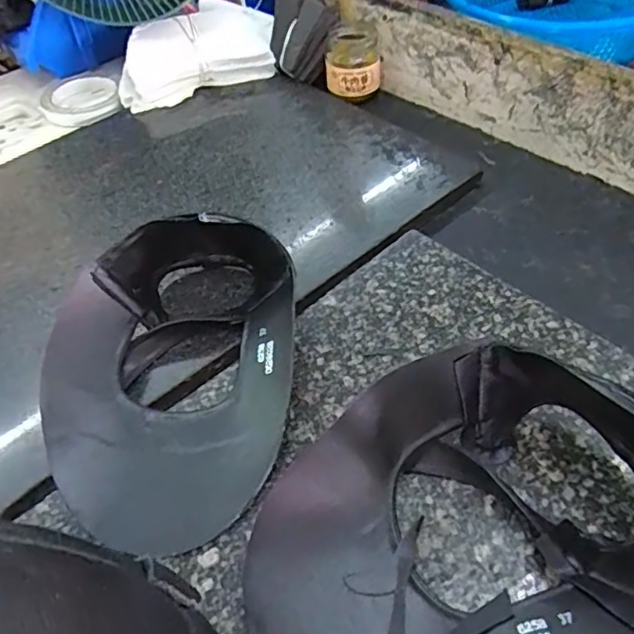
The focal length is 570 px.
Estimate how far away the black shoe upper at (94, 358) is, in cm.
37.4
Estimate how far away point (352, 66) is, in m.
0.615
